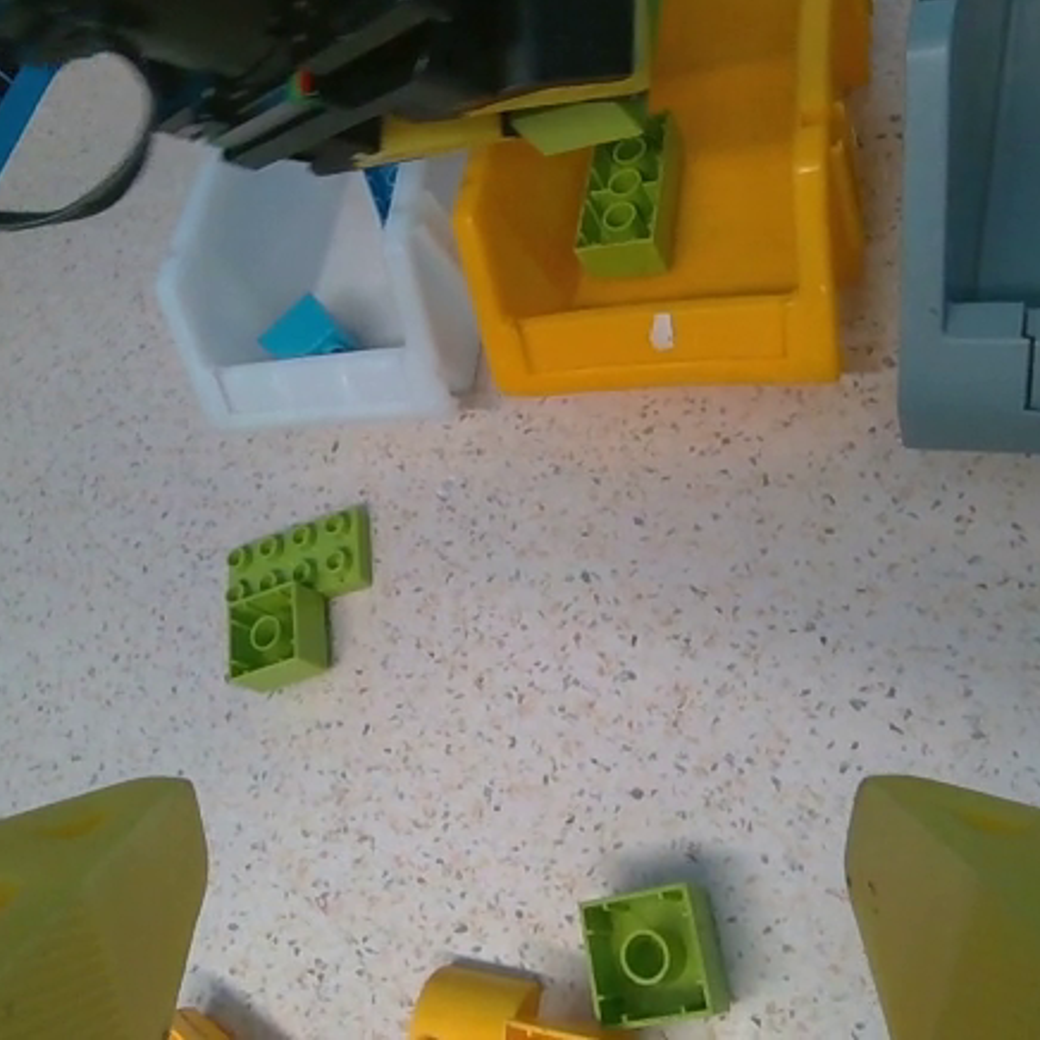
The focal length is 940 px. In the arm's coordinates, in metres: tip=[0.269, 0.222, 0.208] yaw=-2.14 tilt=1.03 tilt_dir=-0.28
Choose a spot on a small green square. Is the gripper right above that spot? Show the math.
Small green square: at (650, 950)
Where the gripper would land: (836, 931)
Error right in the image ≈ -0.047 m
Error up in the image ≈ -0.004 m
Image right, in the arm's axes = (cos(yaw), sin(yaw)) = (cos(-2.14), sin(-2.14)) = (-0.539, -0.842)
Image up, in the arm's axes = (-sin(yaw), cos(yaw)) = (0.842, -0.539)
Move = error right × image right + error up × image up = -0.047 × (-0.539, -0.842) + (-0.004) × (0.842, -0.539) = (0.022, 0.042) m
New position = tip + move = (0.269, 0.222) + (0.022, 0.042) = (0.291, 0.264) m
Length of the move = √(0.022² + 0.042²) = 0.047 m
Lined up (within 0.02 m)? 0.047 ≥ 0.02, so no
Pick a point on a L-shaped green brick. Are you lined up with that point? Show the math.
L-shaped green brick: at (296, 592)
Where the gripper would land: (836, 931)
Error right in the image ≈ -0.171 m
Error up in the image ≈ 0.117 m
Image right, in the arm's axes = (cos(yaw), sin(yaw)) = (cos(-2.14), sin(-2.14)) = (-0.539, -0.842)
Image up, in the arm's axes = (-sin(yaw), cos(yaw)) = (0.842, -0.539)
Move = error right × image right + error up × image up = -0.171 × (-0.539, -0.842) + 0.117 × (0.842, -0.539) = (0.191, 0.081) m
New position = tip + move = (0.269, 0.222) + (0.191, 0.081) = (0.460, 0.303) m
Length of the move = √(0.191² + 0.081²) = 0.207 m
Lined up (within 0.02 m)? 0.207 ≥ 0.02, so no
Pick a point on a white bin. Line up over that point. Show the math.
White bin: at (327, 390)
Where the gripper would land: (836, 931)
Error right in the image ≈ -0.153 m
Error up in the image ≈ 0.192 m
Image right, in the arm's axes = (cos(yaw), sin(yaw)) = (cos(-2.14), sin(-2.14)) = (-0.539, -0.842)
Image up, in the arm's axes = (-sin(yaw), cos(yaw)) = (0.842, -0.539)
Move = error right × image right + error up × image up = -0.153 × (-0.539, -0.842) + 0.192 × (0.842, -0.539) = (0.244, 0.025) m
New position = tip + move = (0.269, 0.222) + (0.244, 0.025) = (0.513, 0.247) m
Length of the move = √(0.244² + 0.025²) = 0.245 m
Lined up already (within 0.02 m)? 0.245 ≥ 0.02, so no
